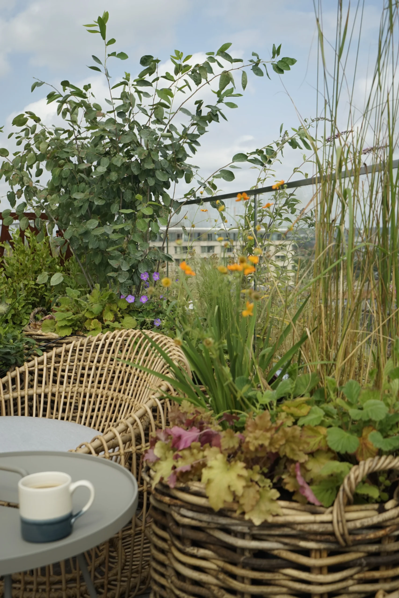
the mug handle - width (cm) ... 3
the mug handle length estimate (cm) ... 7
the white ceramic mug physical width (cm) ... 9
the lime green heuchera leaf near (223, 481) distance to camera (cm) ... 103
